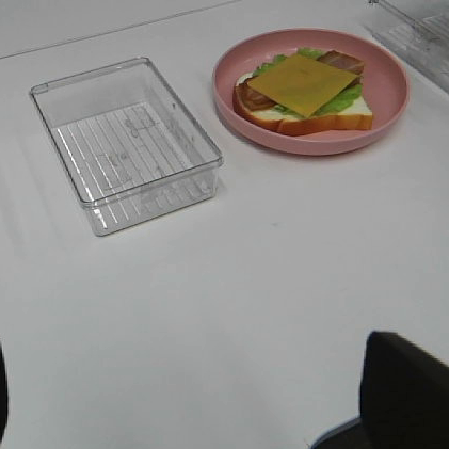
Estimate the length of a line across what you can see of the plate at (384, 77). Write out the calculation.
Real span: about 20.3 cm
Edge pixels: (213, 91), (409, 91)
Apparent span = 409 - 213 = 196 px
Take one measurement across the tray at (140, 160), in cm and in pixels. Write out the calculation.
Real span: about 13.7 cm
Edge pixels: (65, 168), (188, 112)
Apparent span = sqrt((188 - 65)^2 + (168 - 112)^2) = 135 px
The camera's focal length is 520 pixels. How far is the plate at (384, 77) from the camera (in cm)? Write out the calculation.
Depth = focal length * real span / apparent span = 520 * 20.3 / 196 = 53.9 cm
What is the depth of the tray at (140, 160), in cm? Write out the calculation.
Depth = focal length * real span / apparent span = 520 * 13.7 / 135 = 52.8 cm
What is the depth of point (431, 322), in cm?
40.4
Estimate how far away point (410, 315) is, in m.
0.409
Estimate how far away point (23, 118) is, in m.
0.589
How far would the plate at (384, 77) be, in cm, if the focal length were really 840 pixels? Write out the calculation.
Depth = focal length * real span / apparent span = 840 * 20.3 / 196 = 87.0 cm
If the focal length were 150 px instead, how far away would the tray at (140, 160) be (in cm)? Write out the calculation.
Depth = focal length * real span / apparent span = 150 * 13.7 / 135 = 15.2 cm
